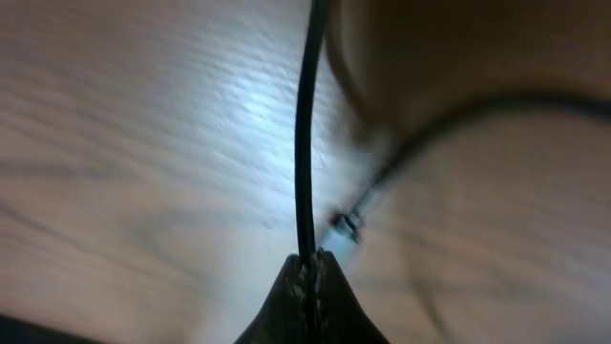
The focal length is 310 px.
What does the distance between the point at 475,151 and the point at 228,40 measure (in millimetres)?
91

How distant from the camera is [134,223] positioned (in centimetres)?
16.1

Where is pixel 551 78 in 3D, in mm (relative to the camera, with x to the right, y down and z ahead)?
(73, -27, 90)

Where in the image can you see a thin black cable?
(305, 125)

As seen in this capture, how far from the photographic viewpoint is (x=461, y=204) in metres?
0.120

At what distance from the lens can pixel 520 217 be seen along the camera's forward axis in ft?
0.391

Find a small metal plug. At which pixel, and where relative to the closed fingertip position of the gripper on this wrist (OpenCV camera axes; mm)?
(346, 226), offset (19, -10, 42)

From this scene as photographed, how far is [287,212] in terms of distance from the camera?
13.9 cm

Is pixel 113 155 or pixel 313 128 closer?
pixel 313 128

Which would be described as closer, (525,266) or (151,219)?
(525,266)

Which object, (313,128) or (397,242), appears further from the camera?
(397,242)

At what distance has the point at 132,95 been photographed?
0.384 ft

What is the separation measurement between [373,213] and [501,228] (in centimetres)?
5.1

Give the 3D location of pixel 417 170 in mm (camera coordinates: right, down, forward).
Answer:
(43, 0, 115)

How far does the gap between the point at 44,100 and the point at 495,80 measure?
6.60 inches

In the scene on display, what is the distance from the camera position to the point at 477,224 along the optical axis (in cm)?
12.4

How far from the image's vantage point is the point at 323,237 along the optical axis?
5.64 inches

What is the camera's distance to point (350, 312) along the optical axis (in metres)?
0.064

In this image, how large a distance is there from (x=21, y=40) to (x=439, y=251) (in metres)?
0.184
